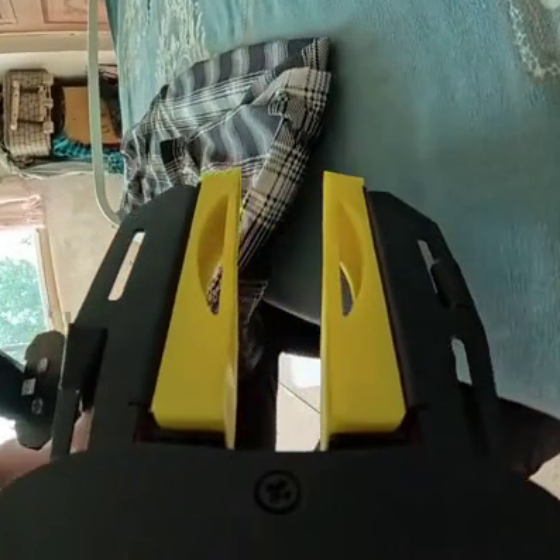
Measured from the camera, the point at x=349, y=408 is 7 cm away.
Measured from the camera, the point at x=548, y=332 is 13 cm away.
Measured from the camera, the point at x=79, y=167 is 232 cm away.
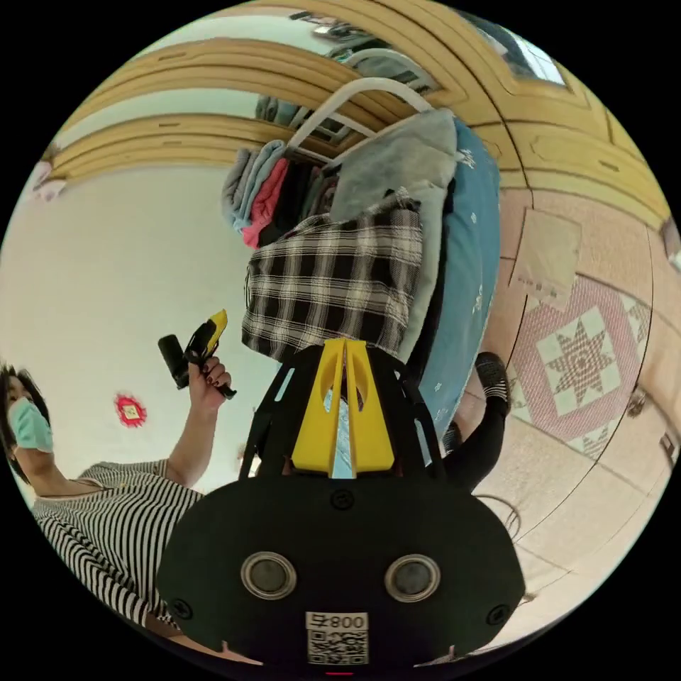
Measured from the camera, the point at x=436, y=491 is 4 cm away.
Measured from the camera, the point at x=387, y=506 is 4 cm away.
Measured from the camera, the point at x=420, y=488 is 5 cm away.
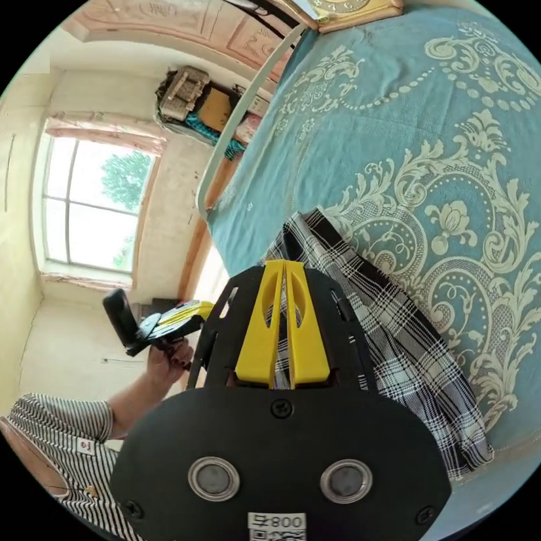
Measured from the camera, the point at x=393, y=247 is 17 cm away.
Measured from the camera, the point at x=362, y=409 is 4 cm away.
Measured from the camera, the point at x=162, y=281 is 309 cm away.
